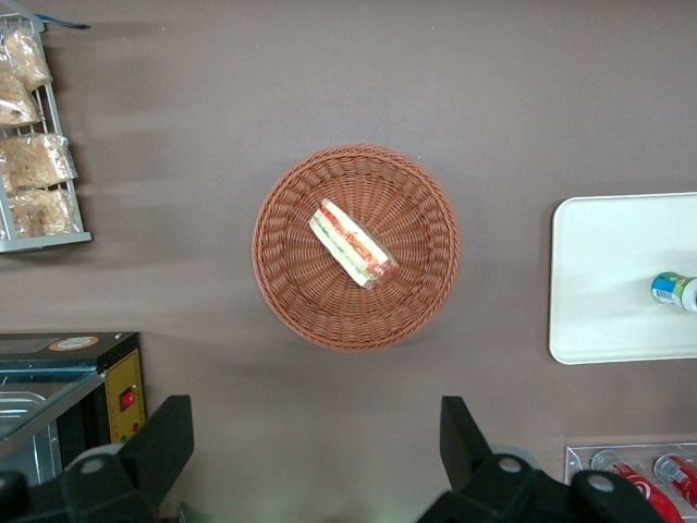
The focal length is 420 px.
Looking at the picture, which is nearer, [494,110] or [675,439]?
[494,110]

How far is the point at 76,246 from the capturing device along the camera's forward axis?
0.61 m

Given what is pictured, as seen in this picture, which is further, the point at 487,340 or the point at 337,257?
the point at 487,340

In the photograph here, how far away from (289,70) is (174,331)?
41.6cm

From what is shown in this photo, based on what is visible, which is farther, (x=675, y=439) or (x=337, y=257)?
(x=675, y=439)

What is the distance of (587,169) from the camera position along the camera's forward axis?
0.61 metres

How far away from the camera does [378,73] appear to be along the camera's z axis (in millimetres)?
584

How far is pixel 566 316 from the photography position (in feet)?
2.10

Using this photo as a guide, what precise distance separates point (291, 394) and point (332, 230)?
0.897 ft

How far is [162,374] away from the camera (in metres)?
0.65

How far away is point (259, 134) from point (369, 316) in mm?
303

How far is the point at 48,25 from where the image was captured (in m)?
0.56

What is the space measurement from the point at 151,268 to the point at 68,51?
0.31 meters

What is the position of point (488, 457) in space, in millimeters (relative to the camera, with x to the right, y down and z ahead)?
(34, 47, 105)

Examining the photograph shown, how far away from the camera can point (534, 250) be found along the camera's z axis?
627 millimetres

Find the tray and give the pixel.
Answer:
(610, 272)

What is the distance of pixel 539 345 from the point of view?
0.65m

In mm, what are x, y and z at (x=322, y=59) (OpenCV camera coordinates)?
(-39, -287, 580)

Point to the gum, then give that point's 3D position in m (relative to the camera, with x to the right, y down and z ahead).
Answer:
(673, 291), at (0.447, 0.034, 0.582)
